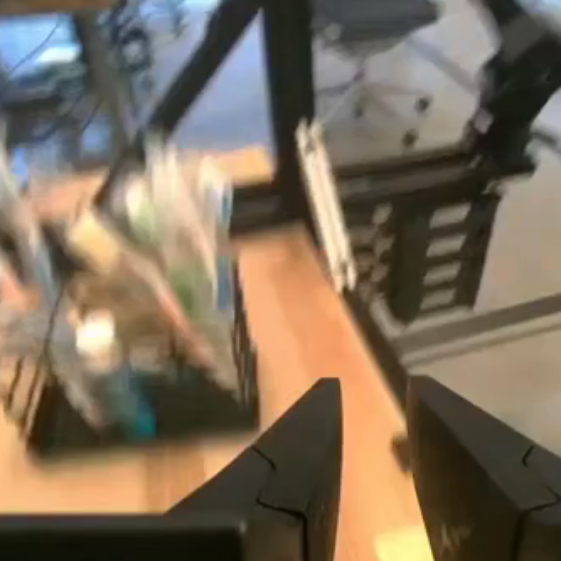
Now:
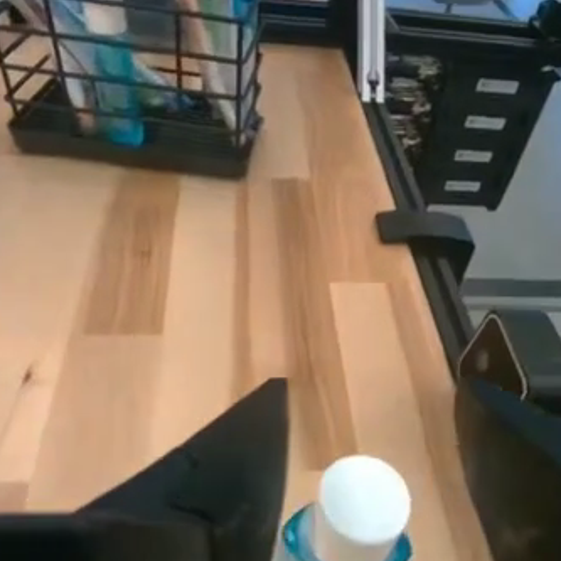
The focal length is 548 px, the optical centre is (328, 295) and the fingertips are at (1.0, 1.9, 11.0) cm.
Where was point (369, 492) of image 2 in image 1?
out of view
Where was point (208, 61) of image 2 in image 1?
[202, 349]
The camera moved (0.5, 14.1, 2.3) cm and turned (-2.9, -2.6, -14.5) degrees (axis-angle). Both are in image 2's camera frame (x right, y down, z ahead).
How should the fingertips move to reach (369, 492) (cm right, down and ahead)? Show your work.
Match in image 1: out of view, so can't triangulate
Estimated depth ≈ 12.8 cm
Right of the camera = (x - centre x) · depth / focal length = (369 - 328) · 12.8 / 548 = 1.0 cm
Down from the camera = (y - centre y) · depth / focal length = (492 - 295) · 12.8 / 548 = 4.6 cm
From the fingertips = (right, down, depth) - fingertips = (1.0, 4.6, 12.8) - (1.0, 1.9, 11.0) = (0.0, 2.7, 1.8) cm
Would closing now pinch that exact spot? no
